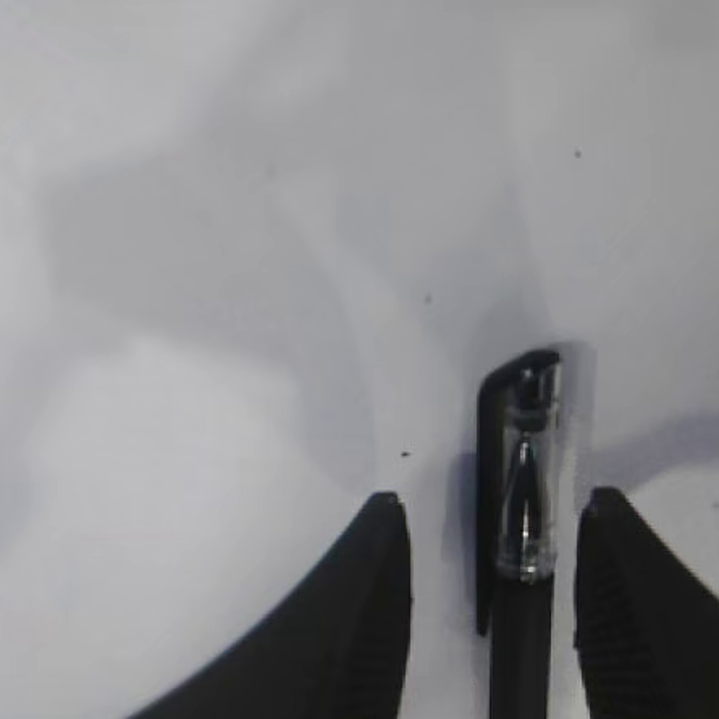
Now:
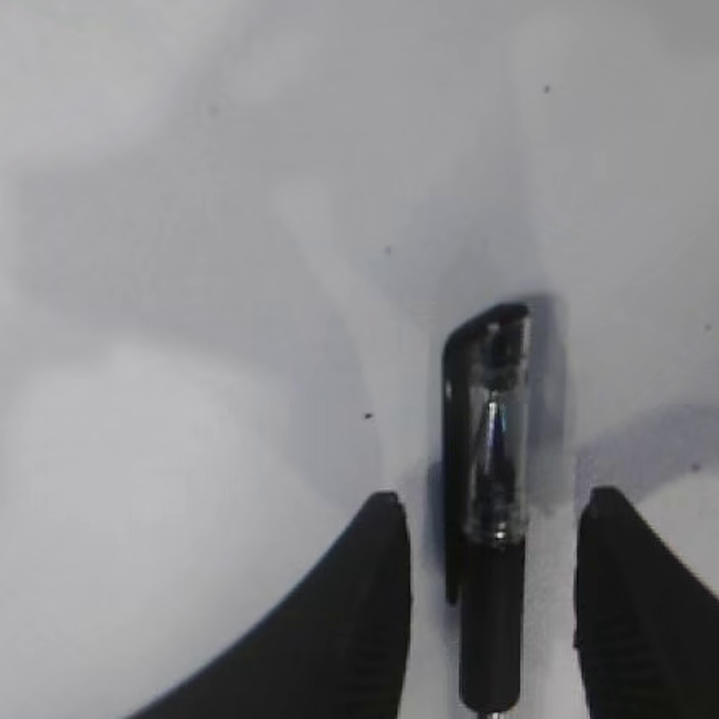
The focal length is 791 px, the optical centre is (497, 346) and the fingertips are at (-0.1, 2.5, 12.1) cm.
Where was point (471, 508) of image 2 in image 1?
[503, 543]
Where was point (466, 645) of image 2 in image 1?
[495, 675]
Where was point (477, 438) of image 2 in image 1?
[509, 476]
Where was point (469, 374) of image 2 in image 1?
[503, 415]
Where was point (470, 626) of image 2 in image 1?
[499, 656]
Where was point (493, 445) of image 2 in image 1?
[523, 478]
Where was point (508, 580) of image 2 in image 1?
[536, 613]
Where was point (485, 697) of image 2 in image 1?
out of view
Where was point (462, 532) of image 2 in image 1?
[494, 565]
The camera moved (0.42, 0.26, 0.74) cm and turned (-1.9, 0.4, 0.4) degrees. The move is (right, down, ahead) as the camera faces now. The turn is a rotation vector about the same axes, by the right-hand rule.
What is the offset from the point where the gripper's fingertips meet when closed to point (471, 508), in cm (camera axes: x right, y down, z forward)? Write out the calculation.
Same point in image 1: (503, 543)
Lens distortion: small
With the camera's turn undone = (503, 543) rotated by (1.9, -0.4, -0.4) degrees = (499, 515)
Disparity in x = 499 - 471 = 28 px
Pixels from centre = 499 - 497 = 2 px
Depth = (focal length * move right - pixels from centre * move ahead) / disparity = (791 * 0.42 - 2 * 0.74) / 28 = (332.22 - 1.48) / 28 = 330.74 / 28 = 11.8 cm
Right of the camera = (x - centre x) * depth / focal length = (471 - 497) * 11.8 / 791 = -0.4 cm
Down from the camera = (y - centre y) * depth / focal length = (508 - 346) * 11.8 / 791 = 2.4 cm
Offset = (right, down, depth) - fingertips = (-0.4, 2.4, 11.8) - (-0.1, 2.5, 12.1) = (-0.3, -0.1, -0.3) cm
Would closing now pinch that exact spot? yes
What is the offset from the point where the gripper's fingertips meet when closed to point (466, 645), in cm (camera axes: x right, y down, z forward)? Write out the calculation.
Same point in image 1: (495, 675)
Lens distortion: small
With the camera's turn undone = (495, 675) rotated by (1.9, -0.4, -0.4) degrees = (492, 645)
Disparity in x = 492 - 466 = 26 px
Pixels from centre = 492 - 497 = -5 px
Depth = (focal length * move right - pixels from centre * move ahead) / disparity = (791 * 0.42 - (-5) * 0.74) / 26 = (332.22 - (-3.7)) / 26 = 335.92 / 26 = 12.9 cm
Right of the camera = (x - centre x) * depth / focal length = (466 - 497) * 12.9 / 791 = -0.5 cm
Down from the camera = (y - centre y) * depth / focal length = (645 - 346) * 12.9 / 791 = 4.9 cm
Offset = (right, down, depth) - fingertips = (-0.5, 4.9, 12.9) - (-0.1, 2.5, 12.1) = (-0.4, 2.4, 0.8) cm
Would closing now pinch that exact spot? no
